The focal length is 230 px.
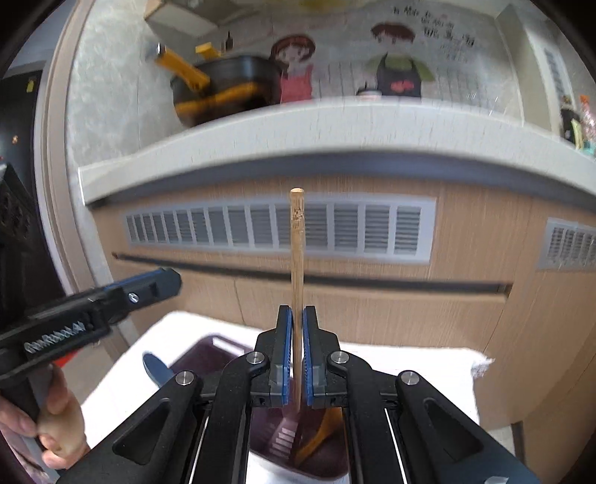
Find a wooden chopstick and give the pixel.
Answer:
[297, 253]

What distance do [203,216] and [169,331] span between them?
0.24 m

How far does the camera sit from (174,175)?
322 mm

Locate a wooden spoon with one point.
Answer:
(320, 432)

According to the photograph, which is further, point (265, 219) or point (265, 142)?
point (265, 219)

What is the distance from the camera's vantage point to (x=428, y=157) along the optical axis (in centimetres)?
20.9

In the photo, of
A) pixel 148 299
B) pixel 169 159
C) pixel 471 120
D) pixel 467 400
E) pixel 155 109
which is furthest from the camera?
pixel 155 109

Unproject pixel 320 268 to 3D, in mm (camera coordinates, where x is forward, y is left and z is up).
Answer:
(307, -31, -21)

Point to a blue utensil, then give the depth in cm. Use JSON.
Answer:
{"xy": [156, 368], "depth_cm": 15.2}

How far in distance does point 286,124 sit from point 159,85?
0.81 metres

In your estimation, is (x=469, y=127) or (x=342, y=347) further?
(x=342, y=347)

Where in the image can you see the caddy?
[209, 353]

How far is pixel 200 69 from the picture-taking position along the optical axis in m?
0.36

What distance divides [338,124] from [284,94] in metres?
0.70

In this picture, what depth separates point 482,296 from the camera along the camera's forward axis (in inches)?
9.78

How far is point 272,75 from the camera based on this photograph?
17.83 inches

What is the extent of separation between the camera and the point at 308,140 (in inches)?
8.78

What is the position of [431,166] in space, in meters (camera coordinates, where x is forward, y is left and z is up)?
(0.212, -0.151, 0.096)

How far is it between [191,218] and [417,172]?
1.095 feet

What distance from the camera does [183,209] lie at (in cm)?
34.3

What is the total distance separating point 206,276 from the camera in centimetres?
39.2
